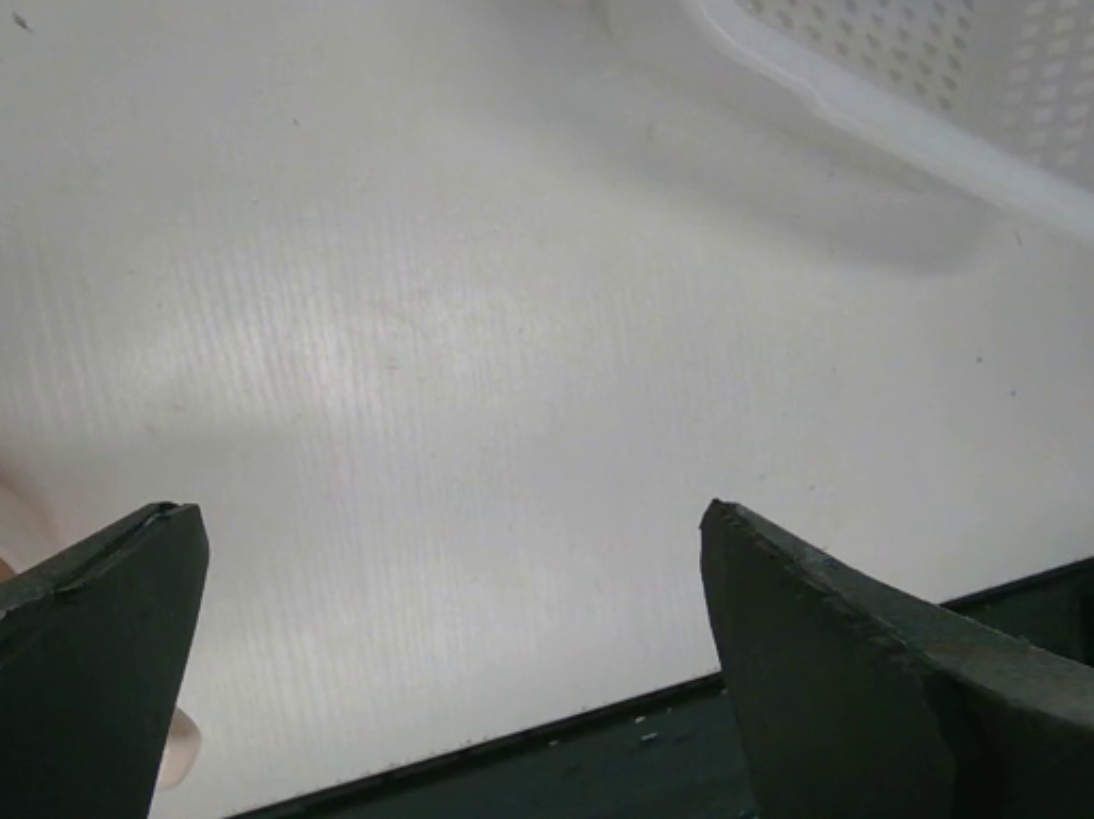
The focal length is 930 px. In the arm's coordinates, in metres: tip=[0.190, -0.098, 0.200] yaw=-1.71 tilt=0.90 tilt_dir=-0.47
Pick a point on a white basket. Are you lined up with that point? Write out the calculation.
White basket: at (1052, 58)
Spot straight below the gripper: (257, 445)
Gap right in the image ≈ 0.338 m
Gap up in the image ≈ 0.163 m
Image right, in the arm's axes = (cos(yaw), sin(yaw)) = (cos(-1.71), sin(-1.71)) = (-0.139, -0.990)
Image up, in the arm's axes = (-sin(yaw), cos(yaw)) = (0.990, -0.139)
Move = gap right * image right + gap up * image up = 0.338 * (-0.139, -0.990) + 0.163 * (0.990, -0.139) = (0.114, -0.357) m
Target = tip + move = (0.190, -0.098) + (0.114, -0.357) = (0.304, -0.455) m
Distance to move = sqrt(0.114^2 + (-0.357)^2) = 0.375 m
Lined up (within 0.02 m)? 0.375 >= 0.02, so no
